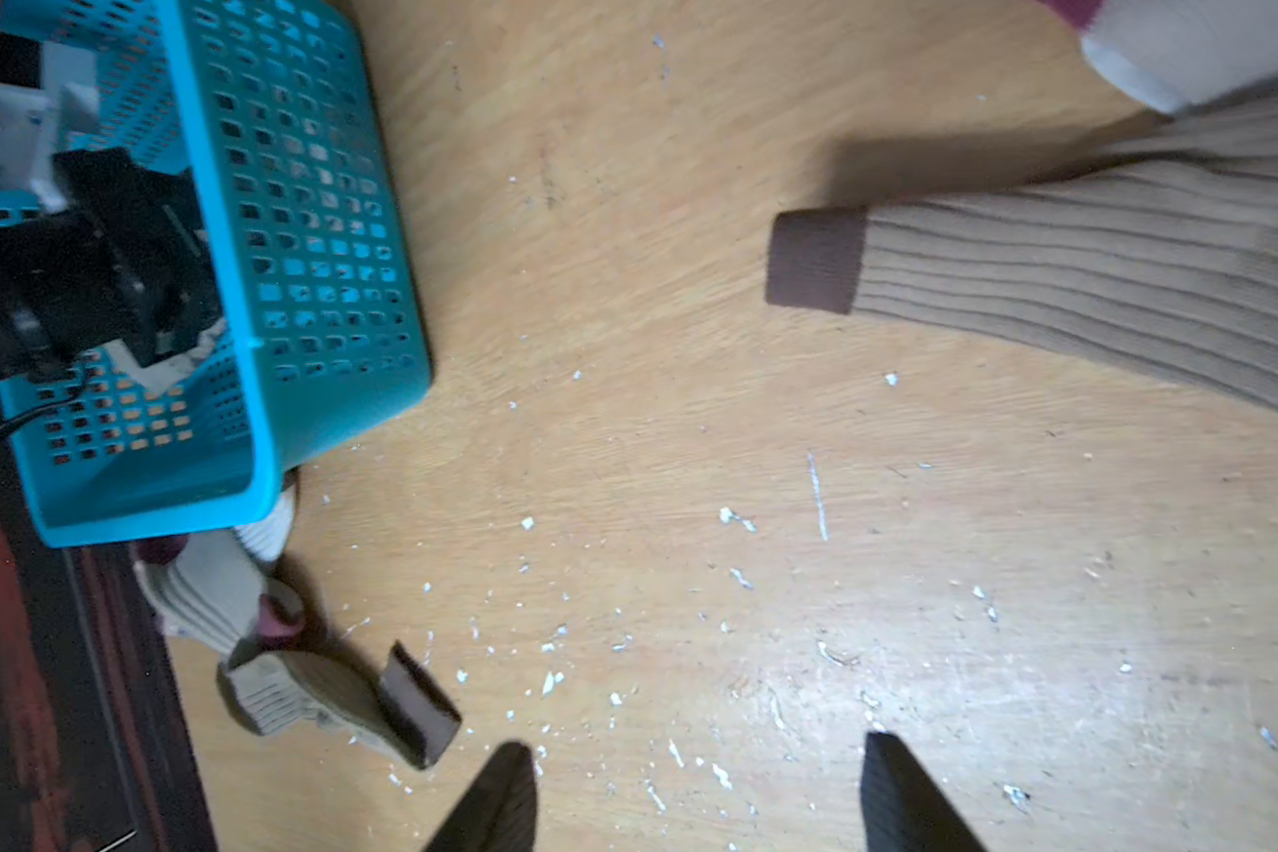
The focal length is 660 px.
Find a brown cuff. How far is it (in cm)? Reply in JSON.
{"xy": [816, 245], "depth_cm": 19.7}
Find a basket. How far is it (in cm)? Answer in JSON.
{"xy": [230, 61], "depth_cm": 26.3}
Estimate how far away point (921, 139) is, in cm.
20.9
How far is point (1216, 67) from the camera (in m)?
0.159
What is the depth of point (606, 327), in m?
0.287
